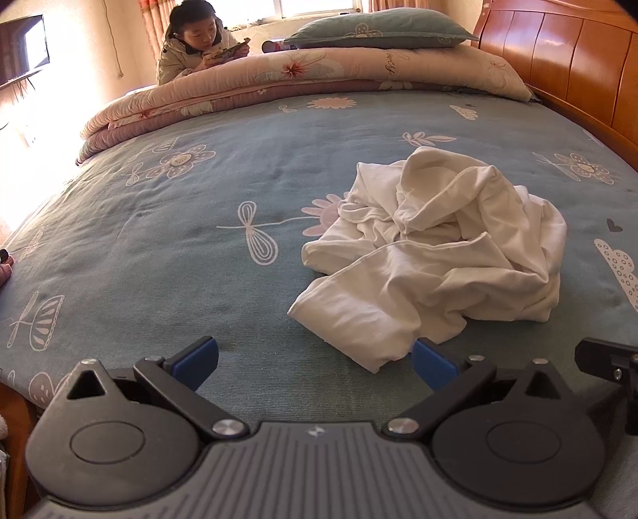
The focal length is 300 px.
Prompt: Camera distance of the crumpled white garment at (434, 255)?
Response: 235 millimetres.

Prompt: Guess how far the person at (195, 43) is from the lens.
Response: 877 millimetres.

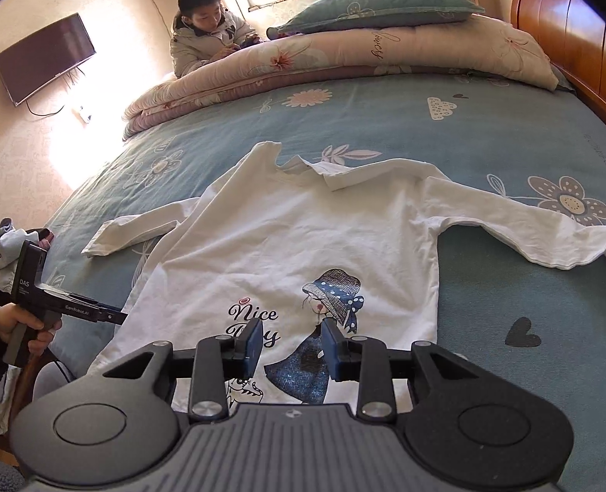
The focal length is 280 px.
Prompt: Camera distance of the folded floral quilt at (341, 59)?
Response: 760 millimetres.

Prompt: Guess how far the pale padded jacket at (202, 40) is from the lens.
Response: 1050 millimetres.

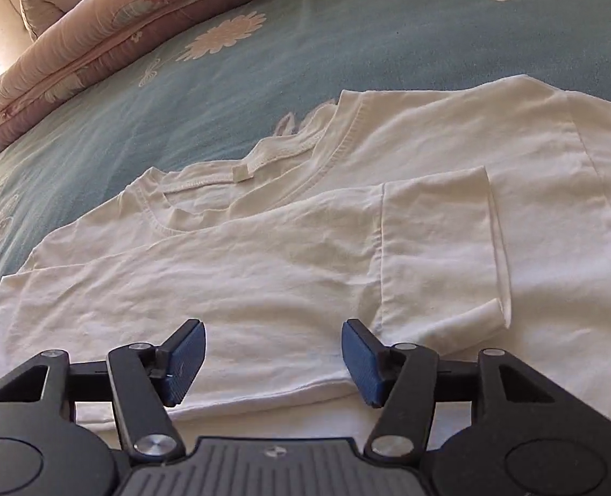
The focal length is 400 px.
Prompt: Camera distance of the rolled quilt at (139, 18)?
Response: 646 millimetres.

Prompt: Guess how far the short sleeve at (440, 255) is from the lens.
Response: 156 millimetres.

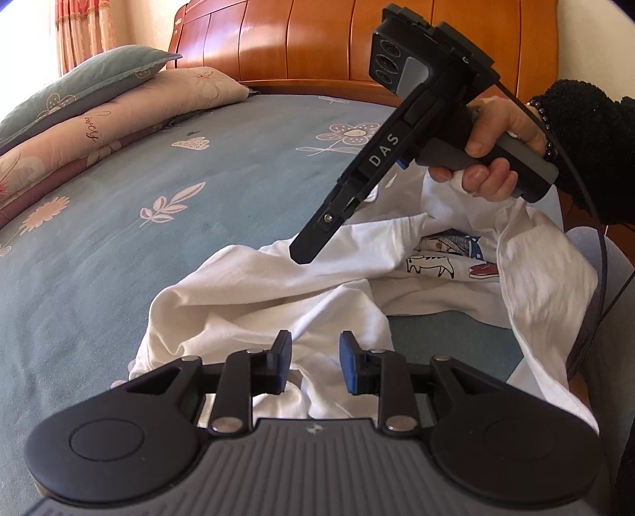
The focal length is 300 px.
Prompt: Camera distance of the blue flowered bedsheet at (118, 246)?
Response: 324 millimetres.

Prompt: Guess how far the wooden headboard at (317, 43) is from the lens.
Response: 778 millimetres.

